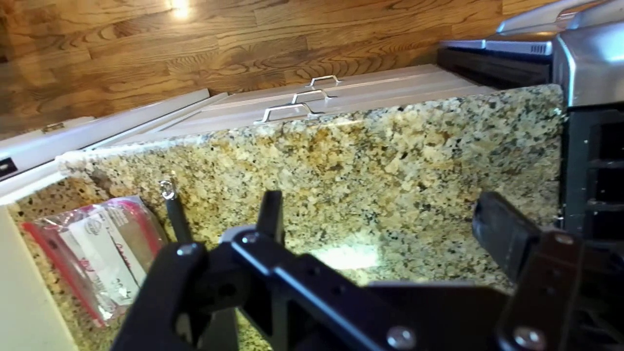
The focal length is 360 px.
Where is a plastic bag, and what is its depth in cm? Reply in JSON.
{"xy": [100, 253], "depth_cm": 55.1}
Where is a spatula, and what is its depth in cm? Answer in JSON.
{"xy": [178, 219], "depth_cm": 58.6}
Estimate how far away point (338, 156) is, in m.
0.526
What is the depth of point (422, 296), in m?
0.093
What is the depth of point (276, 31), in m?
1.385
